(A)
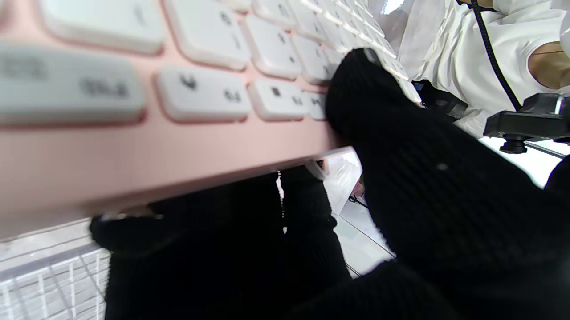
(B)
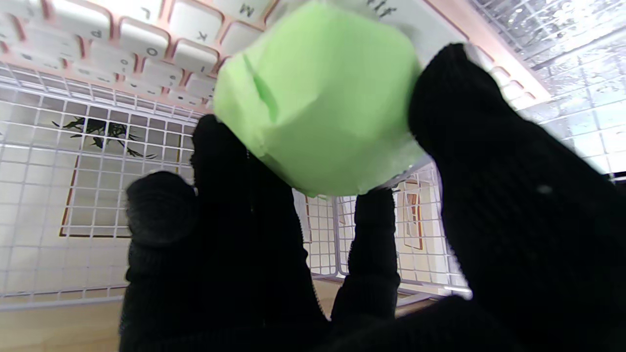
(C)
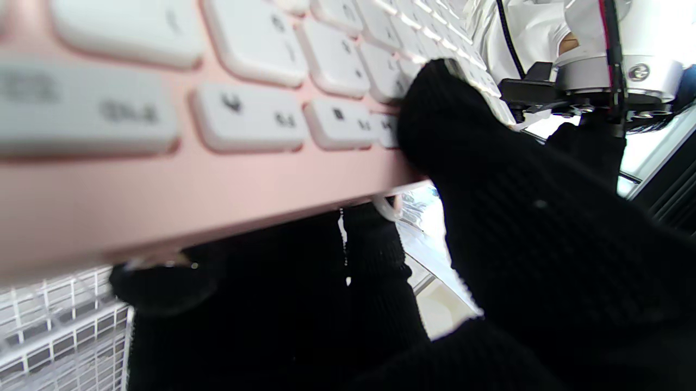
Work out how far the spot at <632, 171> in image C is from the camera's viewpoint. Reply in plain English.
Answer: It's roughly 328.3 cm from the lens.
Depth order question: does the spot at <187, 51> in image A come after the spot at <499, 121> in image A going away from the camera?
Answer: No
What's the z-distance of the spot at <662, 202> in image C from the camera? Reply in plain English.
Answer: Estimated at 307.6 cm.
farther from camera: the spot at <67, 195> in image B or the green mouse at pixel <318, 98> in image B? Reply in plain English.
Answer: It would be the spot at <67, 195> in image B.
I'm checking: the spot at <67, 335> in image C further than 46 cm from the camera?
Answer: No
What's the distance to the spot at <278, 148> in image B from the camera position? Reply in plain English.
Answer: 9.1 cm from the camera.
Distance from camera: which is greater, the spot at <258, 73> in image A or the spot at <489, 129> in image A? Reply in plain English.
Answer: The spot at <489, 129> in image A, it's more distant.
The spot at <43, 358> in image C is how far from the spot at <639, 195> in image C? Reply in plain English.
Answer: Somewhere around 461.6 cm.
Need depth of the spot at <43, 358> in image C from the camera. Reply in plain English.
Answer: 19.2 cm from the camera.
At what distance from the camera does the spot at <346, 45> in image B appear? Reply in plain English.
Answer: Roughly 7.7 cm.
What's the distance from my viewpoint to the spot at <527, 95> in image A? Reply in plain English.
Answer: Depth: 75.0 cm.
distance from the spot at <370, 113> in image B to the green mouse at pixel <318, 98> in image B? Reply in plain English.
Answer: 1.8 cm
